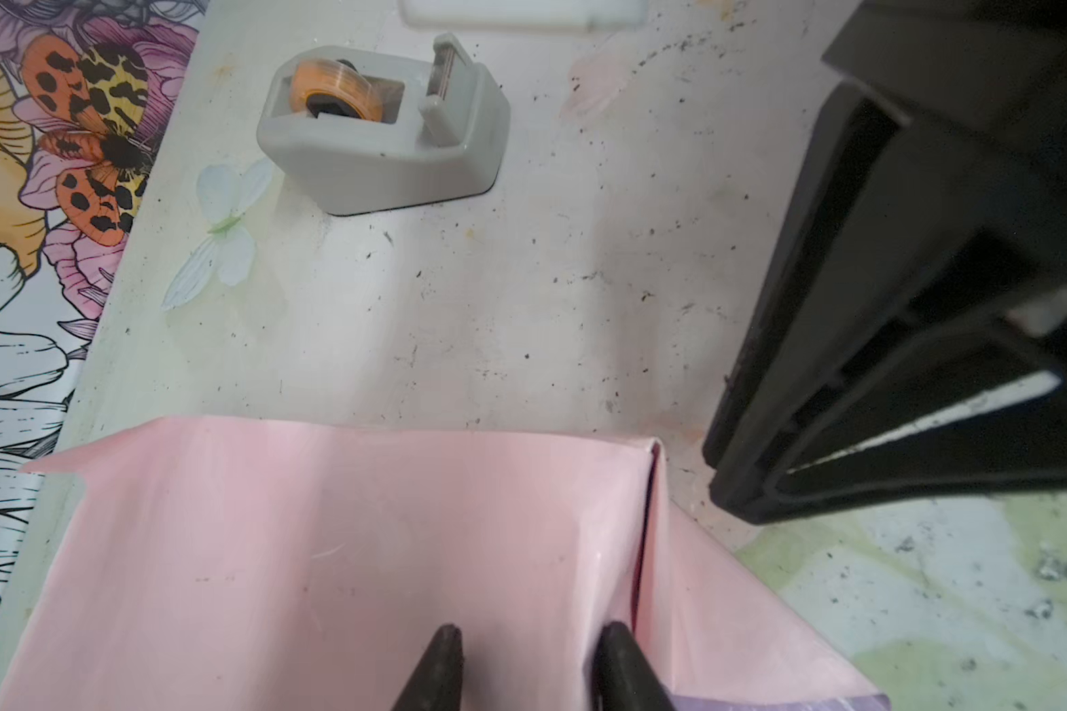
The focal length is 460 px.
Q1. Let me know the depth of the pink paper seen at (272, 555). (Unit: inches)
A1. 4.8 inches

Q2. Compute the real length of the tape dispenser seen at (384, 131). (Unit: inches)
A2. 4.9 inches

Q3. Find the depth of the tape dispenser seen at (384, 131). (Unit: inches)
A3. 8.4 inches

